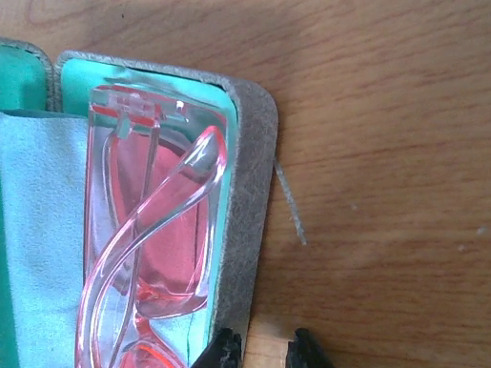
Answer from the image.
Which is nearer the gripper: the light blue cloth at pixel [42, 275], or the sunglasses at pixel [161, 227]? Format: JSON -> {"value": "sunglasses"}
Which way should you move, and how far in each direction, so you point directly at the teal-lined case at pixel [247, 179], in cm? Format: JSON Use signs: + is right and up. -> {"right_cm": -0.4, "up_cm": 4.3}
how far away is the teal-lined case at pixel [247, 179] from the camera in this shot
(in cm) Format: JSON -> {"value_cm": 7.9}
